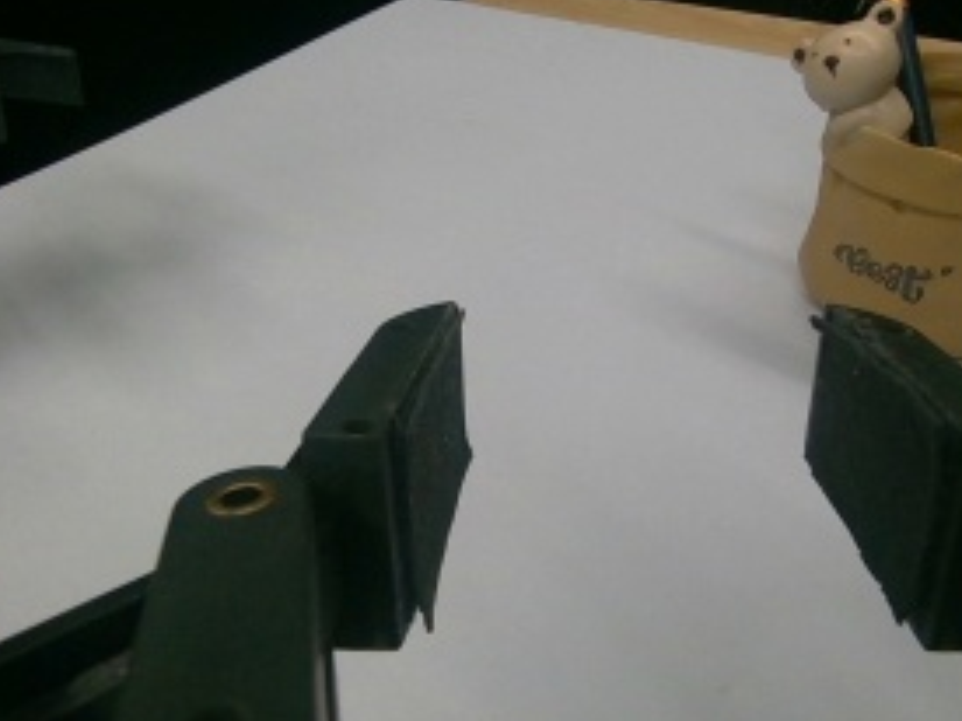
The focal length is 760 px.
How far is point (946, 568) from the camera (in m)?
0.07
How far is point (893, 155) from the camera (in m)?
0.22
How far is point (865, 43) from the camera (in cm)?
21.6
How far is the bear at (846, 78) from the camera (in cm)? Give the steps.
Actual span: about 2.6 cm
Edge pixels: (807, 87), (899, 66)
Span in the image = sqrt((899 - 807)^2 + (87 - 66)^2) = 94 px
Distance = focal length * actual span / span in the image = 760 * 2.6 / 94 = 21.0 cm
